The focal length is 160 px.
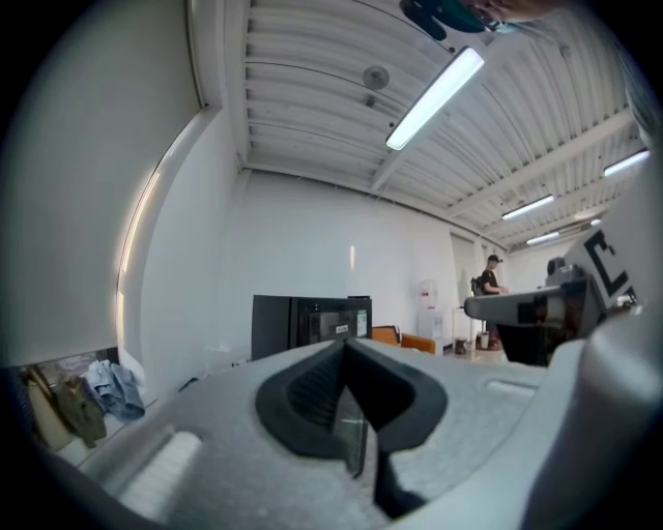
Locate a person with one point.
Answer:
[489,285]

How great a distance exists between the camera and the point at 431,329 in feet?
6.367

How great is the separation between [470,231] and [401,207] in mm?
2411

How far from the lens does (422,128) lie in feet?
3.770

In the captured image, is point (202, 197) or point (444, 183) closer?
point (202, 197)

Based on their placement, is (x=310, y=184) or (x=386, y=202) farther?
(x=386, y=202)

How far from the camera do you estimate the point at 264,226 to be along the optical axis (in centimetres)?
181.8

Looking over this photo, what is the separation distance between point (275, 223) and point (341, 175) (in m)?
1.187

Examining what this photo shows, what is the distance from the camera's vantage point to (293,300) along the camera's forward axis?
435 millimetres

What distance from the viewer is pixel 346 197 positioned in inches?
89.41

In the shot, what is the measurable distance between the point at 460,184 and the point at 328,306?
3.047 m

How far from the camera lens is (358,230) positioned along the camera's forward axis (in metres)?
2.216

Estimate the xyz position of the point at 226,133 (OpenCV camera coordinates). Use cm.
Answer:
(-110.2, -130.2, 109.9)

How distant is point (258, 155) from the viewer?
1.786 metres

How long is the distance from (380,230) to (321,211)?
944mm

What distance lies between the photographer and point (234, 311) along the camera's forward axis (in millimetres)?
1527

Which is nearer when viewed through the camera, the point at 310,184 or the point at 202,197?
the point at 202,197

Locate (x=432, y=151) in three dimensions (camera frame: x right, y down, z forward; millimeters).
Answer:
(1264, -1465, 1609)
